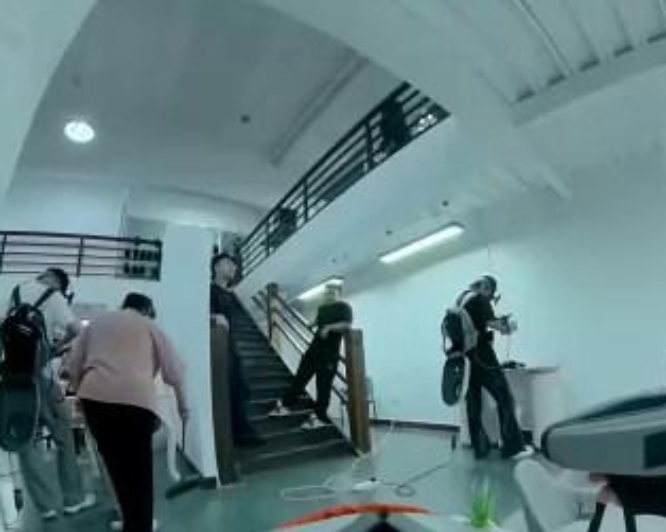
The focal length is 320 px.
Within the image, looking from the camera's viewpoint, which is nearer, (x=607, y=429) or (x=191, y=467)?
(x=607, y=429)

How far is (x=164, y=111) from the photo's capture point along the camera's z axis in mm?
5456

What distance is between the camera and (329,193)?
4383 mm

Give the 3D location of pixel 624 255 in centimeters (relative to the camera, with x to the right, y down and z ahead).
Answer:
(254.6, -26.2, 224.4)

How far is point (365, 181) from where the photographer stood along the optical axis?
3439 millimetres

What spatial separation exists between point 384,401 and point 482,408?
6.162ft

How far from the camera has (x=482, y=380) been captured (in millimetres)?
2441

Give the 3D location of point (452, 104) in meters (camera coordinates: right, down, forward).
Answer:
(0.701, -1.030, 1.909)

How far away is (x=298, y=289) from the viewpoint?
17.839 feet

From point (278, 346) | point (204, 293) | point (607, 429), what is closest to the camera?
point (607, 429)

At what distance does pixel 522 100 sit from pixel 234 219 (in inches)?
263.05

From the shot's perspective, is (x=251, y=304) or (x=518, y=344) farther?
(x=251, y=304)

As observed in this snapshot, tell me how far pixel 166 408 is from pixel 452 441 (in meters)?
2.647

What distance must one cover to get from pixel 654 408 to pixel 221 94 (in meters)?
6.315

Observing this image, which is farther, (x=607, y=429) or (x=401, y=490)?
(x=401, y=490)

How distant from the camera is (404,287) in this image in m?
4.287

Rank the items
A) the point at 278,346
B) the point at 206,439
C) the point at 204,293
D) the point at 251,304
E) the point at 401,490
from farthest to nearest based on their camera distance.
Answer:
the point at 251,304
the point at 278,346
the point at 204,293
the point at 206,439
the point at 401,490

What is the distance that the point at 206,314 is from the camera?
2477 mm

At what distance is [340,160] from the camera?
4.265m

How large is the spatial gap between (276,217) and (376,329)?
8.706 feet

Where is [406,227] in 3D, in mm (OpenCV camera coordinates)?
(921, -508, 4125)

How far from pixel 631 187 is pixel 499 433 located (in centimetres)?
263.1

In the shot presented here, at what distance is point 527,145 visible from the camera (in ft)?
7.146
